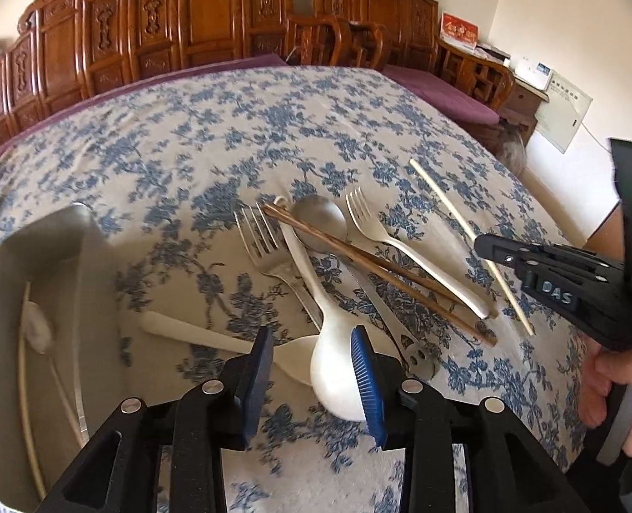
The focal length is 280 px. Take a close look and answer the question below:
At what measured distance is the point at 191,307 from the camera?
0.569ft

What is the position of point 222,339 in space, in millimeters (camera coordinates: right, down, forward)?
(-59, 52, 163)

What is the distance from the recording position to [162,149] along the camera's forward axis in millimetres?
285

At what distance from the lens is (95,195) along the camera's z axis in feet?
0.76

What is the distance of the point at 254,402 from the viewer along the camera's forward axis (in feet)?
0.25

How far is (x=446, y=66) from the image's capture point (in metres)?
1.10

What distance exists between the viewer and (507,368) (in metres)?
0.17

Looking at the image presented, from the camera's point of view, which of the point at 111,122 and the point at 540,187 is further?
the point at 540,187

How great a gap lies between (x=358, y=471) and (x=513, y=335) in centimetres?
16.3

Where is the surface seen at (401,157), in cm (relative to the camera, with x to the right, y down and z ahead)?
(10.6, -12.2, 31.9)

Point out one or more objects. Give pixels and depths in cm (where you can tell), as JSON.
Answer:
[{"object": "grey tray", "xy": [0, 273]}, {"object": "white ceramic spoon", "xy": [336, 378], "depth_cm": 13.7}, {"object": "blue-floral tablecloth", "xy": [223, 146], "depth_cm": 29.3}]

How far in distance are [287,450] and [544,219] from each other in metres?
0.41

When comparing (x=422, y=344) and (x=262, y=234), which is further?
(x=262, y=234)

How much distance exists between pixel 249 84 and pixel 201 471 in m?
0.55

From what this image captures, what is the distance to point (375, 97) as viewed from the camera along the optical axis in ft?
1.48

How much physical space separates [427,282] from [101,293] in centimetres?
23.4

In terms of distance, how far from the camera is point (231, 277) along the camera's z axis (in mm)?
192

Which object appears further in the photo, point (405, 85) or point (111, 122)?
point (405, 85)
